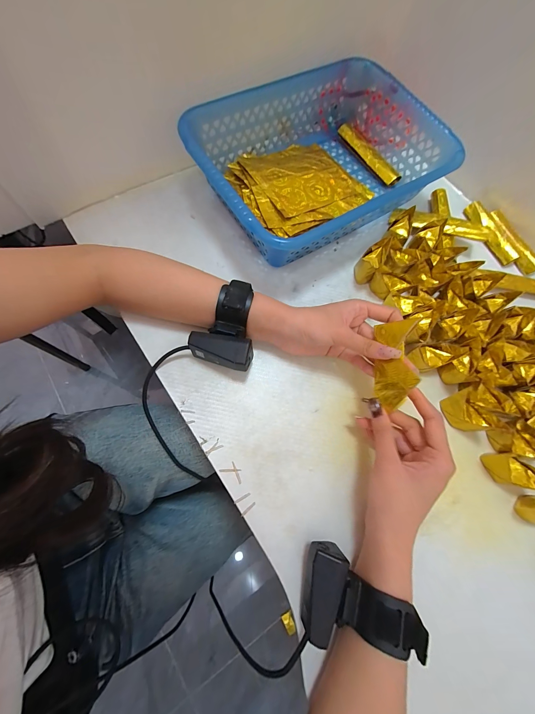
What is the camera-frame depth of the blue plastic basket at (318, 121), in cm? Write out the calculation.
Edges: (219, 199), (420, 100)
Physical size across the view ≈ 31.9 cm
Size in the image = √((420 - 219)² + (199 - 100)²) = 224 px
Focal length ≈ 270 px
Distance from the camera = focal length × physical size / size in the image = 270 × 31.9 / 224 = 38.5 cm
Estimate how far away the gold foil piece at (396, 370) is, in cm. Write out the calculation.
Edges: (393, 321), (396, 410)
Physical size across the view ≈ 8.7 cm
Size in the image = √((396 - 393)² + (410 - 321)²) = 89 px
Distance from the camera = focal length × physical size / size in the image = 270 × 8.7 / 89 = 26.4 cm
